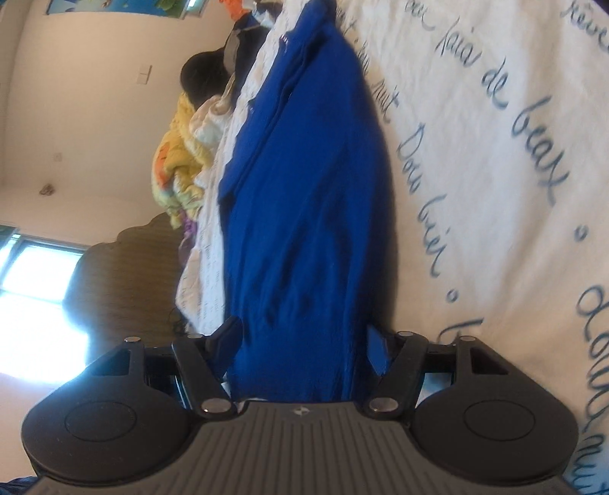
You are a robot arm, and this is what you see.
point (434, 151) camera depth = 126 millimeters
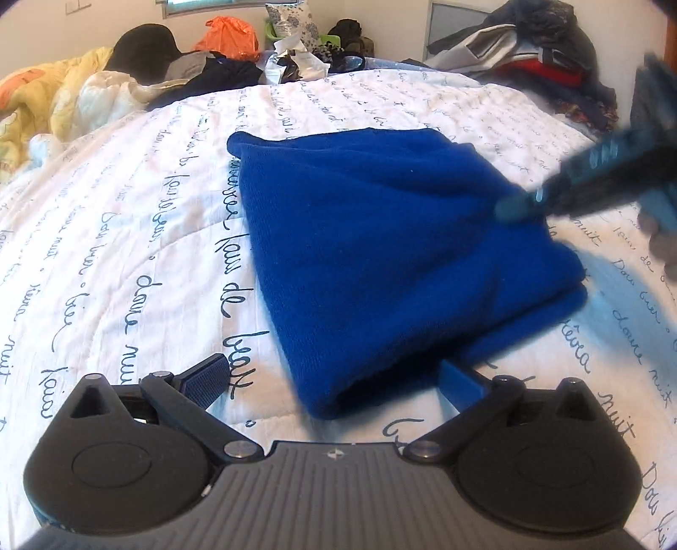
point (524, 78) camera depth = 1222 millimeters
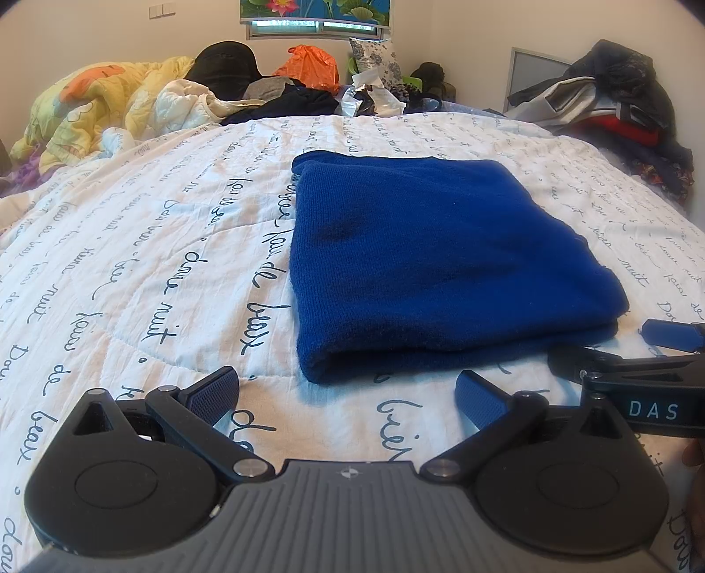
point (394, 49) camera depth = 2180 millimeters
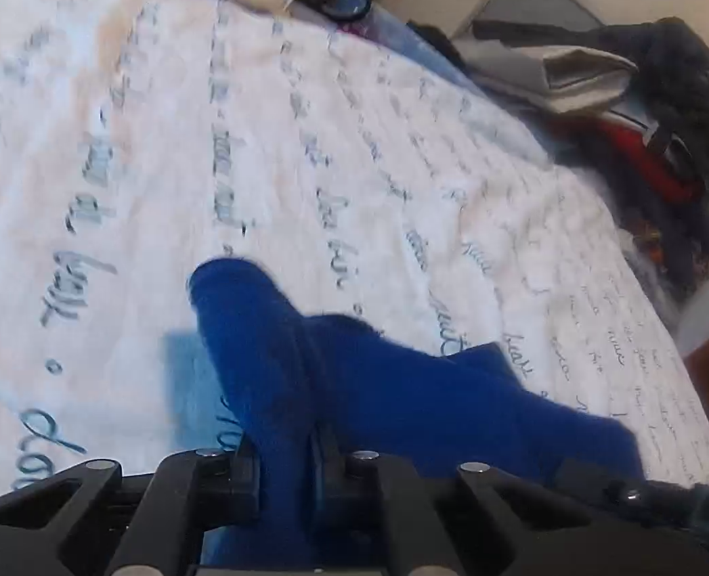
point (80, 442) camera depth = 126 millimeters
